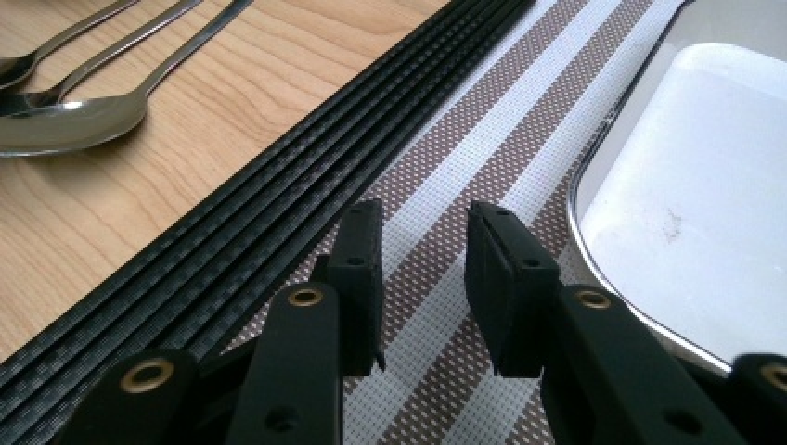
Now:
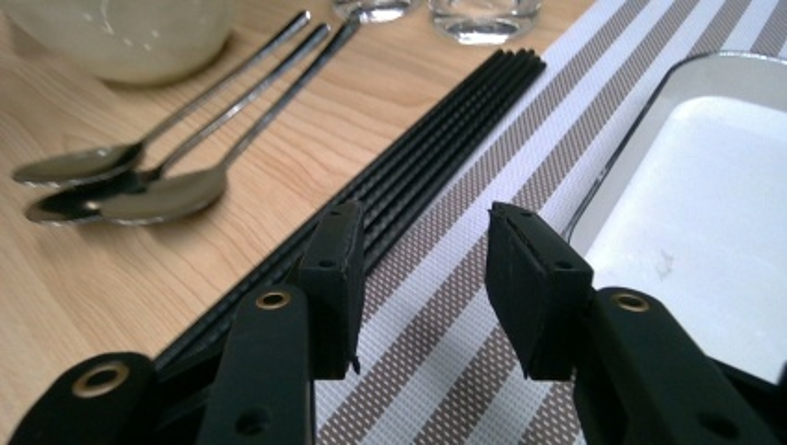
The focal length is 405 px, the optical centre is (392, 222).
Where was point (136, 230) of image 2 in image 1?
[18, 166]
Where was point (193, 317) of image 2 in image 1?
[97, 282]
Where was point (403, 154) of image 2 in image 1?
[372, 88]
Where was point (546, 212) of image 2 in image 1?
[539, 163]
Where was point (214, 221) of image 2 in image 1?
[128, 160]
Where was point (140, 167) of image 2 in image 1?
[28, 88]
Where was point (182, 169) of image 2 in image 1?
[88, 94]
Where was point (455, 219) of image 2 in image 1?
[433, 167]
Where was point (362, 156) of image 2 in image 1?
[322, 89]
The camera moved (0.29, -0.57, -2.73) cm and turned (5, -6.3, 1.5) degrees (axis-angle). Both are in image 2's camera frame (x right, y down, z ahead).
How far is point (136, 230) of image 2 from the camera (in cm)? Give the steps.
In image 1: (18, 166)
Lens distortion: small
Without the rotation = (18, 166) rotated by (-5, 6.3, -1.5) degrees = (95, 213)
Shift in x = 95 - 136 = -41 px
Pixels from centre = 95 - 392 = -297 px
Depth = (focal length * move right - pixels from centre * move ahead) / shift = (405 * 0.29 - (-297) * (-2.73)) / (-41) = (117.45 - 810.81) / (-41) = -693.36 / (-41) = 16.9 cm
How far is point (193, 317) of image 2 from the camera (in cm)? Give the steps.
In image 1: (97, 282)
Lens distortion: small
Without the rotation = (97, 282) rotated by (-5, 6.3, -1.5) degrees = (158, 320)
Shift in x = 158 - 193 = -35 px
Pixels from centre = 158 - 392 = -234 px
Depth = (focal length * move right - pixels from centre * move ahead) / shift = (405 * 0.29 - (-234) * (-2.73)) / (-35) = (117.45 - 638.82) / (-35) = -521.37 / (-35) = 14.9 cm
